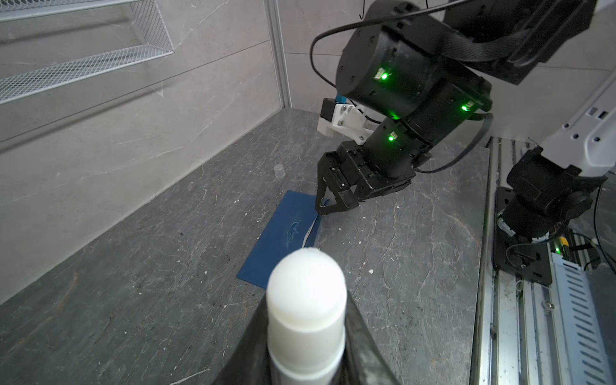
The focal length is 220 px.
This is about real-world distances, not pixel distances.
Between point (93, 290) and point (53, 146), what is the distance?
273mm

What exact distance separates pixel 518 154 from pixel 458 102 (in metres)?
0.541

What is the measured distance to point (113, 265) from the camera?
1.417 feet

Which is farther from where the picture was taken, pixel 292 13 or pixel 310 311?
pixel 292 13

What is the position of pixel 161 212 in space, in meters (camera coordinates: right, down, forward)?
(-0.360, 0.070, 0.528)

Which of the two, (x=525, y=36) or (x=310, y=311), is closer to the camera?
(x=310, y=311)

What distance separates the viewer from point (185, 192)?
0.572 meters

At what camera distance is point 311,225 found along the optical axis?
1.481 ft

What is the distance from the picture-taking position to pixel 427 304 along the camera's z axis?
1.073 ft

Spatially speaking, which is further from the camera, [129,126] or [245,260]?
[129,126]

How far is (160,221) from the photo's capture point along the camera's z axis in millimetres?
505

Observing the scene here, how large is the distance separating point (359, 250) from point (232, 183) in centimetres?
36.7

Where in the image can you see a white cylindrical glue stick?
[305, 283]

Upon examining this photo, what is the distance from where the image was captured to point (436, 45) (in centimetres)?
16.1

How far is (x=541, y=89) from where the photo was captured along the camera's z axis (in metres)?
0.501

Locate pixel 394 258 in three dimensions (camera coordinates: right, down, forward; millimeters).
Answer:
(155, 128, 384)

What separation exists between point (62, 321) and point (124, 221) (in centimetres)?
20.3

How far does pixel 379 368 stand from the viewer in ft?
0.200
